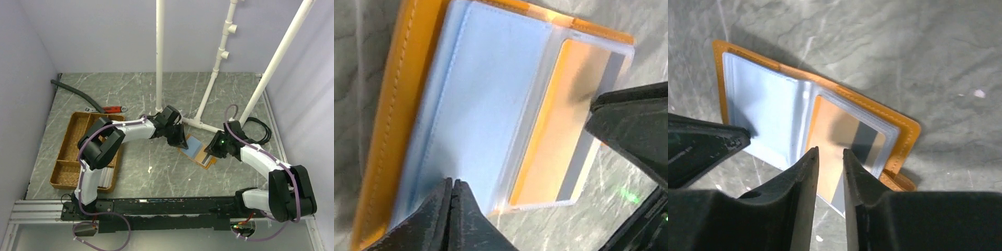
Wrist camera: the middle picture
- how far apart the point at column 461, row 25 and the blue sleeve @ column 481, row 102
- My estimate is 3.4 centimeters.
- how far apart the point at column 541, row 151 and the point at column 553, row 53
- My estimate is 5.0 centimeters.
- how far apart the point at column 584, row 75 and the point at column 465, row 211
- My estimate is 11.1 centimeters.
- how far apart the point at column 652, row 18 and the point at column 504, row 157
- My estimate is 13.7 centimeters.
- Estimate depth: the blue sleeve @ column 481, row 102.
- Roughly 14.6 centimeters.
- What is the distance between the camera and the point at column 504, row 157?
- About 17.6 centimeters.
